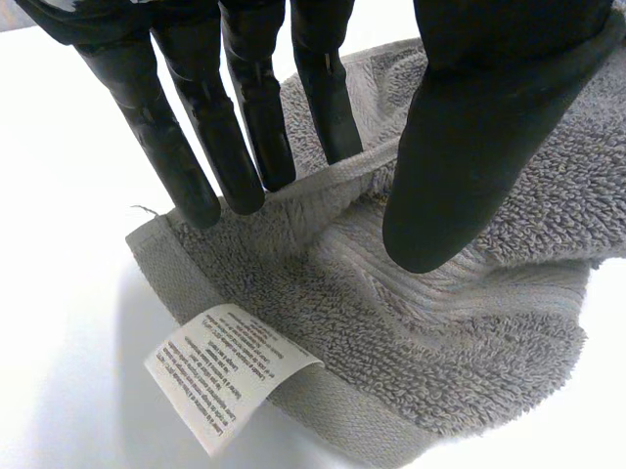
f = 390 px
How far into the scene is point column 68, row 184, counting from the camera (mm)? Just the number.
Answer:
325
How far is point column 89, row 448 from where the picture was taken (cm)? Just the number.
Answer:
20.8
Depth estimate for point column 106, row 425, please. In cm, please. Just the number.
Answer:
21.5
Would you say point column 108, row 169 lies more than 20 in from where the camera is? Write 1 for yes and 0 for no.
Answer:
0
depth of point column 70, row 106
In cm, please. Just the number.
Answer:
41.6
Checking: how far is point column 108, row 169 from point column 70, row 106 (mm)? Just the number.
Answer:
141
